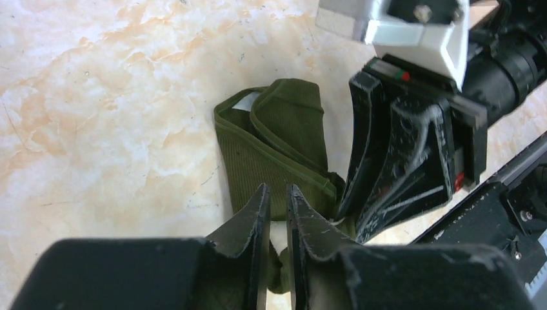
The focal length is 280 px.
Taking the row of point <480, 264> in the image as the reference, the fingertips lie above it.
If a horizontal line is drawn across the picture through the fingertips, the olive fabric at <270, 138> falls above it.
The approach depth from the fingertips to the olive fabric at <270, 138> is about 0.078 meters.
